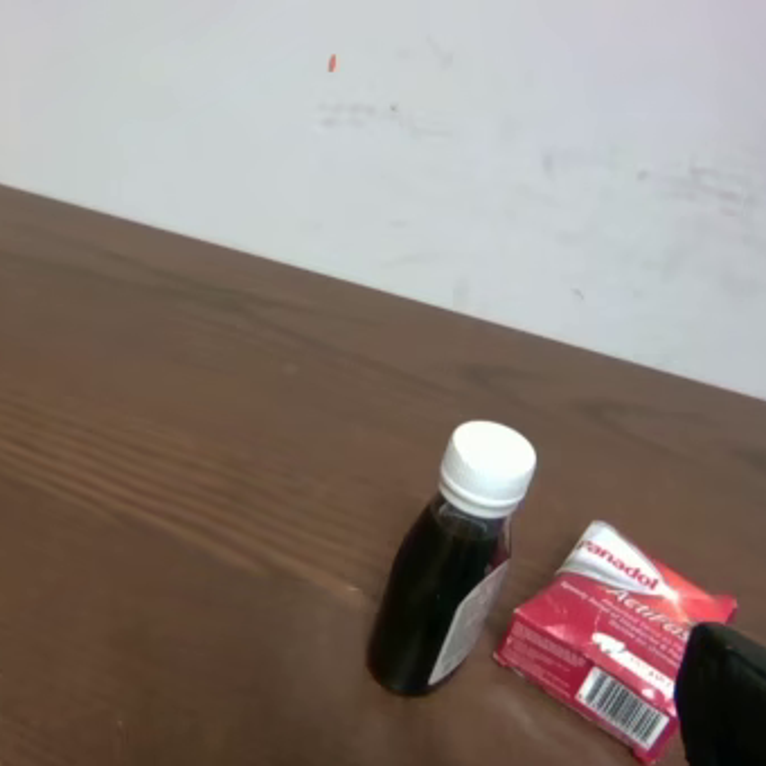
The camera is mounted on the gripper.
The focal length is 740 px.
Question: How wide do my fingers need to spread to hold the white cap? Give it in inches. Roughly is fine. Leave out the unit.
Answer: 1

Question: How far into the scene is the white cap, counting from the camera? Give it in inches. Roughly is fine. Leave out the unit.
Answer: 9

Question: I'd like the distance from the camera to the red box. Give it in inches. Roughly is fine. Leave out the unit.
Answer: 11

